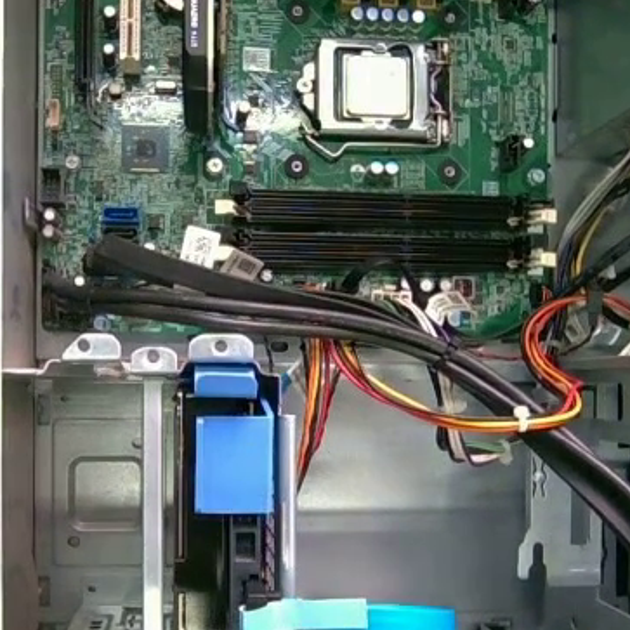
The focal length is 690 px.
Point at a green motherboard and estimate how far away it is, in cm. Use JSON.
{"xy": [118, 148], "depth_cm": 32.0}
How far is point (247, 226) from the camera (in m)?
0.32
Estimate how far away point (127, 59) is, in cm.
30.8
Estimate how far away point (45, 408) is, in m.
0.33
